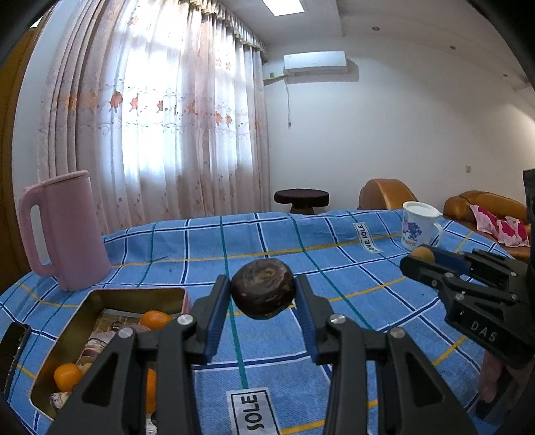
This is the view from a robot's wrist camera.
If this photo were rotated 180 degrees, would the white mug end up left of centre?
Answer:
yes
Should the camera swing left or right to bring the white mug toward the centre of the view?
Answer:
right
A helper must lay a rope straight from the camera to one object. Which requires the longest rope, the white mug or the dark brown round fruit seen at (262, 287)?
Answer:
the white mug
